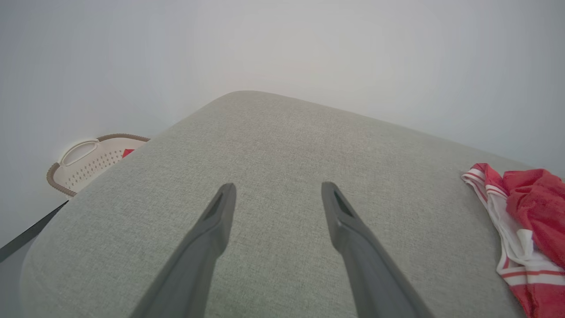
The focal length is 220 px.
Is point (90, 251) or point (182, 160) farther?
point (182, 160)

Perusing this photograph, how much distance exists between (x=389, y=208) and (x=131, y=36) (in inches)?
32.17

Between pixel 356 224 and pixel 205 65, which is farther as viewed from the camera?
pixel 205 65

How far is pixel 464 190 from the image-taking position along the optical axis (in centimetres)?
29.8

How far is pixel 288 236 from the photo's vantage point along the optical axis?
22.0 centimetres

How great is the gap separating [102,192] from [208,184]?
121 mm

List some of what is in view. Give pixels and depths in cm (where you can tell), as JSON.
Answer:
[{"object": "garment", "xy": [529, 207]}, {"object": "basket", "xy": [80, 164], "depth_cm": 59.7}]

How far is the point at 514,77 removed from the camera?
51.0 cm

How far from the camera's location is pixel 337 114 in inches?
18.32

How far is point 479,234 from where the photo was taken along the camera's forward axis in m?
0.243

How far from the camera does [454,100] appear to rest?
58.2cm

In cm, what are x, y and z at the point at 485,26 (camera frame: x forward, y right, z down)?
(46.9, 47.5, -33.3)

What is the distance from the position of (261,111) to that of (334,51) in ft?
1.086

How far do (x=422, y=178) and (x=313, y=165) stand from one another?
16.1 cm

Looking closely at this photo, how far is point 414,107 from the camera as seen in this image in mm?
621

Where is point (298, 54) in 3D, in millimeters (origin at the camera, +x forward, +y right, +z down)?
(630, 49, -338)

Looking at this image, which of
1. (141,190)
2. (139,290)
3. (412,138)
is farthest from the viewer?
(412,138)

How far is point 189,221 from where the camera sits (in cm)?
22.2
